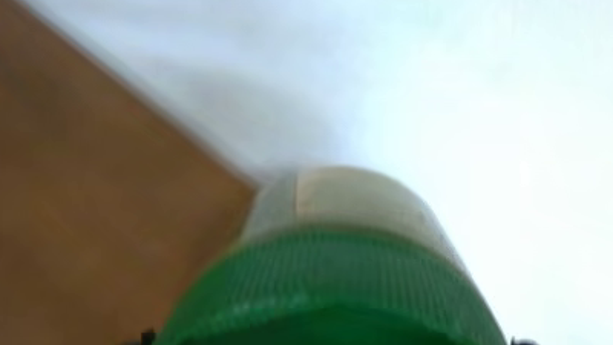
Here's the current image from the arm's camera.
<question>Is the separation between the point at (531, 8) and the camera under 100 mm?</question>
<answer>No</answer>
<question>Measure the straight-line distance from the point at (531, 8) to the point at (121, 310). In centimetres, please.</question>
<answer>About 28.6 cm apart.</answer>
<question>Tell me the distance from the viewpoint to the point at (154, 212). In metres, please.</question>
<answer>Maybe 0.362 m.</answer>
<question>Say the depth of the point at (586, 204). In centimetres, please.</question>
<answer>It's 25.6 cm away.</answer>
